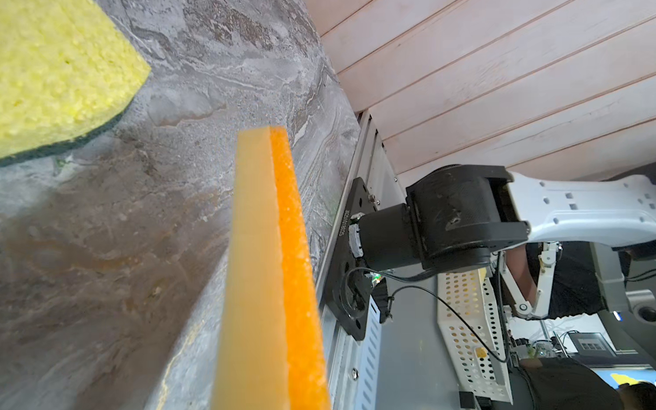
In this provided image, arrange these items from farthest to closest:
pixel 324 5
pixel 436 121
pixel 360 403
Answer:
pixel 436 121 → pixel 324 5 → pixel 360 403

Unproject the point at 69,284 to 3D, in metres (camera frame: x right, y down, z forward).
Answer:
(-0.097, 0.028, 0.099)

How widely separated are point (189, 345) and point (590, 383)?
2502 millimetres

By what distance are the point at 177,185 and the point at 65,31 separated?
0.241 feet

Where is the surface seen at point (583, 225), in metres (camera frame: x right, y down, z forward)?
(0.236, 0.019, 0.306)

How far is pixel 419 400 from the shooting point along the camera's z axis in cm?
38.9

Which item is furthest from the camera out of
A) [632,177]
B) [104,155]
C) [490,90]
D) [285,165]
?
[490,90]

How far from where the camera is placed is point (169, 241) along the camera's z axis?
140 millimetres

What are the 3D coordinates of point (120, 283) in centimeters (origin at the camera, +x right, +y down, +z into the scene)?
(-8.8, 3.1, 11.5)

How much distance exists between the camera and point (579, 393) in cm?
178.4

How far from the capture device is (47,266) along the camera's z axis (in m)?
0.095

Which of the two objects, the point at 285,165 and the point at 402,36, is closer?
the point at 285,165

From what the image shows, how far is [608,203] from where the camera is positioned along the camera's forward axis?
32.2 cm

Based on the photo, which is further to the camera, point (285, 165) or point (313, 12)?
point (313, 12)

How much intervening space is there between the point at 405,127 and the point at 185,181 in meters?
0.493

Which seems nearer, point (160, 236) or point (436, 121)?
point (160, 236)

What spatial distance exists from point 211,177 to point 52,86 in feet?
0.296

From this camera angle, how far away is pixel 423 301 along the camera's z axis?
0.531 metres

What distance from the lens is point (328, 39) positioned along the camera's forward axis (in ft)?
1.705

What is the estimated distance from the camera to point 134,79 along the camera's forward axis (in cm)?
12.0

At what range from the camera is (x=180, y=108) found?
6.70 inches

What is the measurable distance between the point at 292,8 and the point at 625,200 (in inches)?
16.02

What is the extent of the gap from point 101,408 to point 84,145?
0.099m
